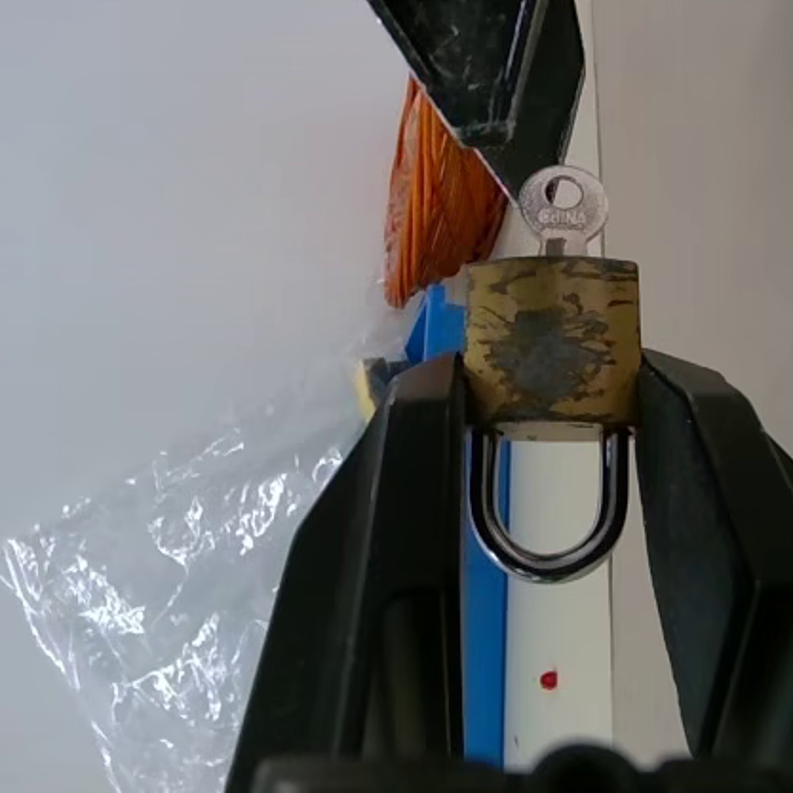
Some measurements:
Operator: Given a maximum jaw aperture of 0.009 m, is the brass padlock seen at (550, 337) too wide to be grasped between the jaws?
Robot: yes
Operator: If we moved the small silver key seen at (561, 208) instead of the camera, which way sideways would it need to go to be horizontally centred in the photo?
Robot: left
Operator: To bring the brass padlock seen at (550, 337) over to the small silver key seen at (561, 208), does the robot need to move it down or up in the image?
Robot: up
